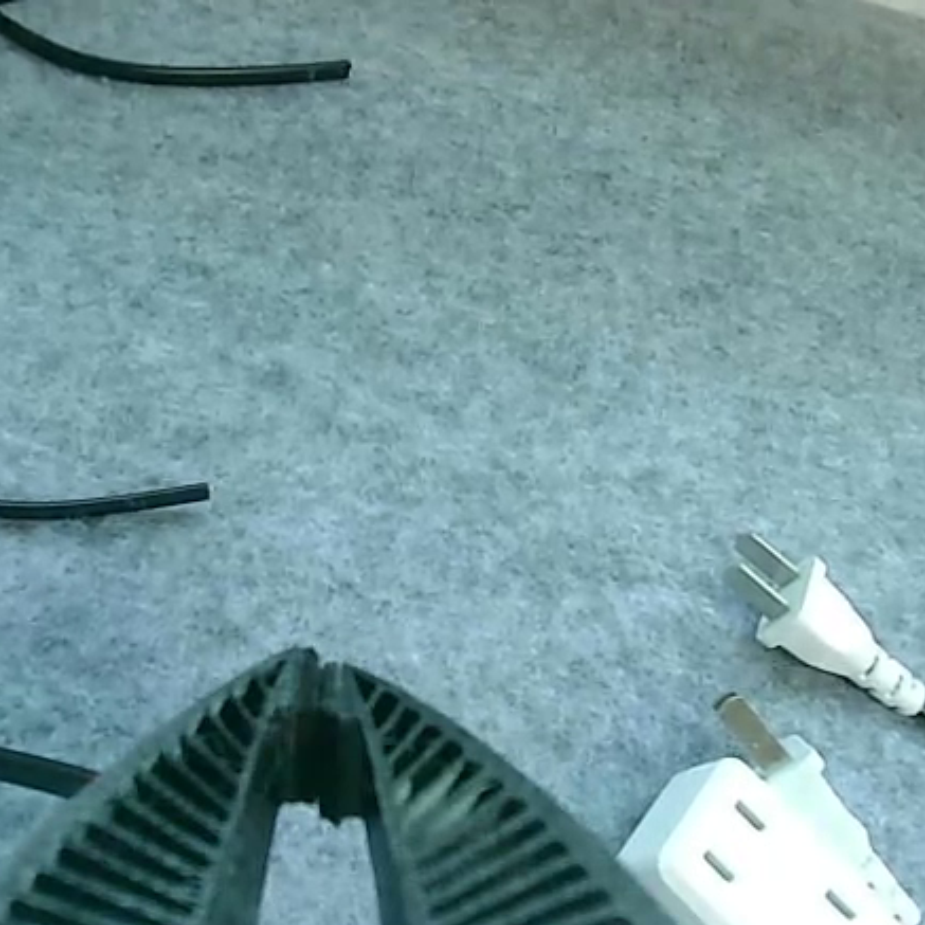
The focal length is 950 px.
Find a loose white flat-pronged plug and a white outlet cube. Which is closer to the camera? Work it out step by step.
Loose white flat-pronged plug: at (815, 617), depth ~ 21.7 cm
White outlet cube: at (769, 879), depth ~ 17.6 cm
Depths: 17.6 < 21.7
Answer: white outlet cube
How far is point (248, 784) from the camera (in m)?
0.101
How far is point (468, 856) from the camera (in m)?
0.091
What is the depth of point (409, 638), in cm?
20.3
